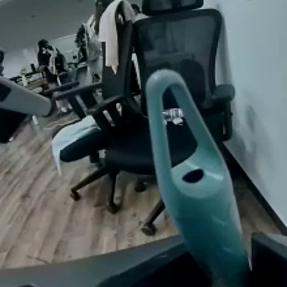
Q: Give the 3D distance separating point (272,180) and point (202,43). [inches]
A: My estimate is 30.9 in.
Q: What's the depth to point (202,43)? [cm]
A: It's roughly 94.8 cm from the lens.
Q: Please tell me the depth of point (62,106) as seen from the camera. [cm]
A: Roughly 437.0 cm from the viewpoint.
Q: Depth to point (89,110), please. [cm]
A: It's 92.3 cm away.
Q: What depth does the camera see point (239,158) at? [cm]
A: That's 110.4 cm.
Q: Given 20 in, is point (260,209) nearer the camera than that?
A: No
